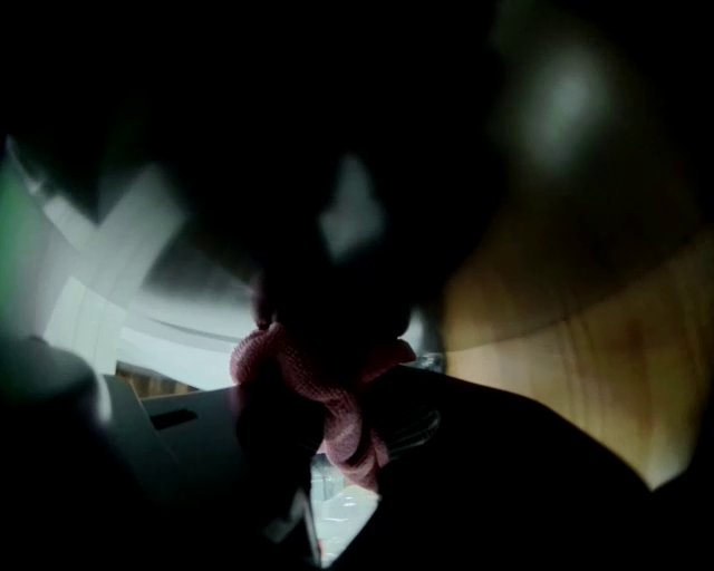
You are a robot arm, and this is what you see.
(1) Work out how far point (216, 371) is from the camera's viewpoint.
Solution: About 0.762 m.
